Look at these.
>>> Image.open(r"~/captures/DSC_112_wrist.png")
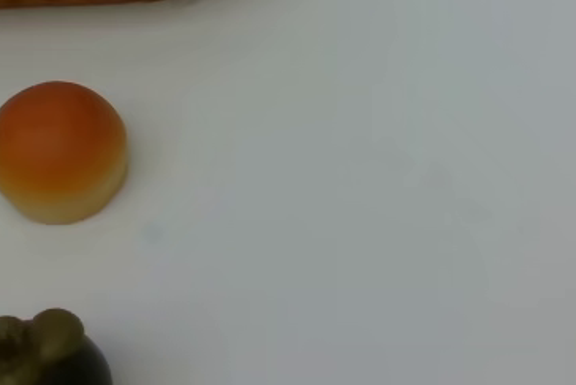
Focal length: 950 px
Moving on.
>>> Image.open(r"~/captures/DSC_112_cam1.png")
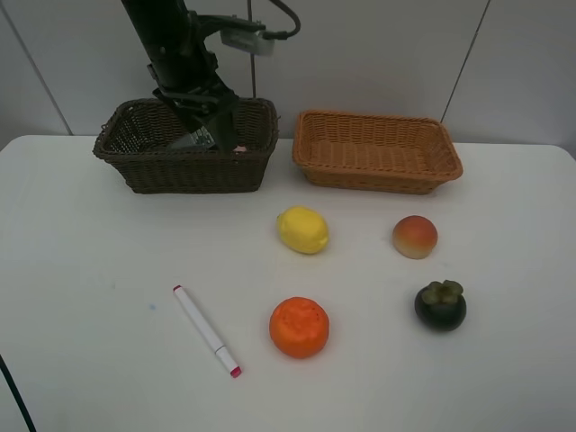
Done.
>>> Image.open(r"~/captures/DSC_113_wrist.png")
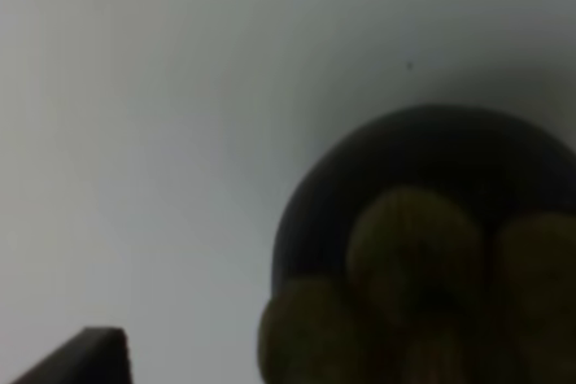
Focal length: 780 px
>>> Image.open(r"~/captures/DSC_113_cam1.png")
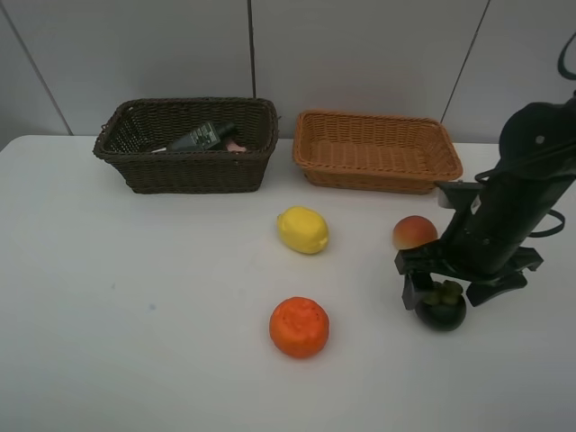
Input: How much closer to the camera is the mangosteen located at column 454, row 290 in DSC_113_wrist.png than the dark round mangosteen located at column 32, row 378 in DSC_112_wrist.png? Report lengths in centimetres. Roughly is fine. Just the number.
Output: 22
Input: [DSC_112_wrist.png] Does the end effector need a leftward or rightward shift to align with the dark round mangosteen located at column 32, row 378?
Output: left
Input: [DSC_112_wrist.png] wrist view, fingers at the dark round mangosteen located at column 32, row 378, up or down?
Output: down
